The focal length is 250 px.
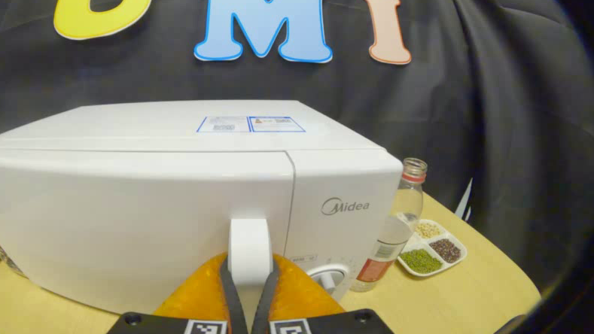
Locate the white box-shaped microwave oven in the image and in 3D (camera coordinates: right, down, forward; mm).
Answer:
(172, 201), at (-68, 24, 119)

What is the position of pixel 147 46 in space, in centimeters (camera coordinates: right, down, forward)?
(-35.0, -33.4, 43.0)

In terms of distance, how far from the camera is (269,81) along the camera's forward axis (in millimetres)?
569

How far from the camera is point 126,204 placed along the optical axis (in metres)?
0.11

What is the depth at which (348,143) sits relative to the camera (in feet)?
0.58

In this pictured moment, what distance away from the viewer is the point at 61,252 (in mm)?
113

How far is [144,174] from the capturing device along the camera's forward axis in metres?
0.11

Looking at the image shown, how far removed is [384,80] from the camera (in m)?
0.64

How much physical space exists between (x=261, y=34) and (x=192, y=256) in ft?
1.91

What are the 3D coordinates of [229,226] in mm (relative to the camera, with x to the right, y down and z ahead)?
(-38, 41, 136)

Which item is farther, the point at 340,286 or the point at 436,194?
the point at 436,194

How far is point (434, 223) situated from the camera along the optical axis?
1.587 feet

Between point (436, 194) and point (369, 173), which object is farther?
point (436, 194)

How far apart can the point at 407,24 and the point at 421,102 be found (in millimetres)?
307

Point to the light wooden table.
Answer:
(464,307)

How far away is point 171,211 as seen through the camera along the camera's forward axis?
0.12 metres

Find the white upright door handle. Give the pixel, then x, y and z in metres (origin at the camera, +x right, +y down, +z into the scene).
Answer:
[250, 250], at (-0.023, 0.052, 0.120)

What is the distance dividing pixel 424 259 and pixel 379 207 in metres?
0.34

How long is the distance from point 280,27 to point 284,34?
1.03 inches

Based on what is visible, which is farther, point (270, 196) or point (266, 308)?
point (270, 196)
